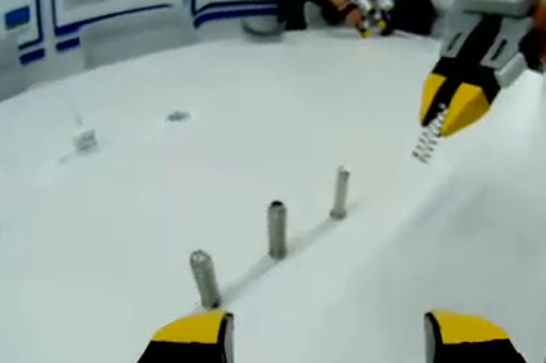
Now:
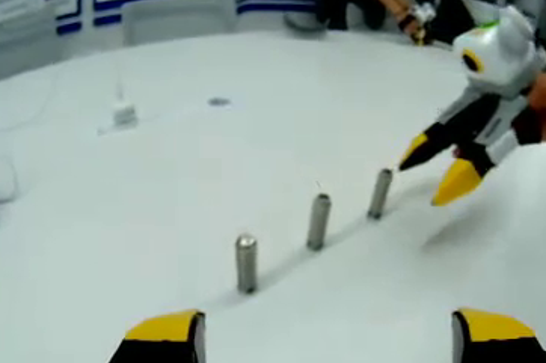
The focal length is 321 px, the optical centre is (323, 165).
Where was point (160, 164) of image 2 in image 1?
[122, 187]
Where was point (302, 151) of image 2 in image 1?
[261, 157]
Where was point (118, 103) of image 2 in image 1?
[78, 129]
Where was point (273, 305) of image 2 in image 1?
[239, 318]
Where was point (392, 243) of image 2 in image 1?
[359, 241]
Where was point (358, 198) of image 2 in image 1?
[320, 199]
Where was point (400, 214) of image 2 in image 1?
[364, 210]
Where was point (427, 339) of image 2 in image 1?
[402, 338]
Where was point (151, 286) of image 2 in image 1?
[120, 311]
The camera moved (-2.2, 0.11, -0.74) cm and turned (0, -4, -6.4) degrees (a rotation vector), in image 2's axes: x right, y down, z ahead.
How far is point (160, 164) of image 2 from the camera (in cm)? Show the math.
Same point in image 1: (122, 187)
Lens distortion: too large to triangulate
Depth by eye ~ 35.4 cm
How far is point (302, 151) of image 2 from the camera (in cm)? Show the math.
Same point in image 1: (261, 157)
Lens distortion: small
With the camera's turn undone = (261, 157) rotated by (0, 4, 6.4) degrees = (285, 152)
Disparity in x = 285 - 302 = -17 px
Pixels from centre = 285 - 323 = -38 px
Depth = (focal length * move right - pixels from centre * move ahead) / disparity = (321 * (-2.2) - (-38) * (-0.74)) / (-17) = (-706.2 - 28.12) / (-17) = -734.32 / (-17) = 43.2 cm
